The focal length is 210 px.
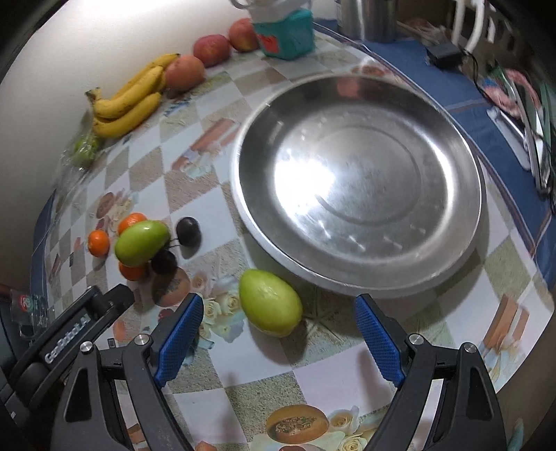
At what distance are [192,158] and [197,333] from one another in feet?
0.631

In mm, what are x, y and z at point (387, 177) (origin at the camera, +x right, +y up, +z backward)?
(102, 56, -173)

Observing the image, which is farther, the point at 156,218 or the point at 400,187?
the point at 156,218

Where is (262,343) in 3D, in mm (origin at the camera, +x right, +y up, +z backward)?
(-12, -85, -158)

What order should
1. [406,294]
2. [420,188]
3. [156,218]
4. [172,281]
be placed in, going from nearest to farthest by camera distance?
1. [406,294]
2. [420,188]
3. [172,281]
4. [156,218]

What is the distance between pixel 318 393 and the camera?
13.5cm

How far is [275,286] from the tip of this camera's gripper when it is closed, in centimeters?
1.2

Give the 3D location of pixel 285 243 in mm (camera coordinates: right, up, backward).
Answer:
(6, -4, -153)

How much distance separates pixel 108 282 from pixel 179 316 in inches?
8.54

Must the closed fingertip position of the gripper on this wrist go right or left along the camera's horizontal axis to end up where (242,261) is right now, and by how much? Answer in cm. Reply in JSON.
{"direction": "left", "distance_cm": 3.0}

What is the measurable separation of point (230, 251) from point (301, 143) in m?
0.127

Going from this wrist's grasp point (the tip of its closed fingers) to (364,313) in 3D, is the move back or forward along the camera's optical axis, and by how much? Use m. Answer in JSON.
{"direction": "back", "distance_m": 0.031}

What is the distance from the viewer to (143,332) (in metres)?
0.181

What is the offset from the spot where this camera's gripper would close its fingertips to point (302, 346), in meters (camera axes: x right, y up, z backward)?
(0.019, -0.048, -0.022)

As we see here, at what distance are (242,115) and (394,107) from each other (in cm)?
18.2

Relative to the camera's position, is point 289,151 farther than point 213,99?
No

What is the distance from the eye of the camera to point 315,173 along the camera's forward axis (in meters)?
0.188

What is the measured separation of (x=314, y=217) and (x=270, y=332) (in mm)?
99

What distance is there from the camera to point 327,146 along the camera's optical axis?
0.193m

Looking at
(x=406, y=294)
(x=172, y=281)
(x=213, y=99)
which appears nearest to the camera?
(x=406, y=294)

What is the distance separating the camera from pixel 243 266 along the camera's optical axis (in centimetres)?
17.9

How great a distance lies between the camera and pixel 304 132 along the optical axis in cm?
20.3

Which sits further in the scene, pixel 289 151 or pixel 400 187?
pixel 289 151

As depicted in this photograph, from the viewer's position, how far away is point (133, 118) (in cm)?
27.1

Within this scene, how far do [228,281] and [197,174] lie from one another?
12.4 centimetres

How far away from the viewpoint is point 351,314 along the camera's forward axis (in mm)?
150

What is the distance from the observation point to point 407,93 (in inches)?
6.27
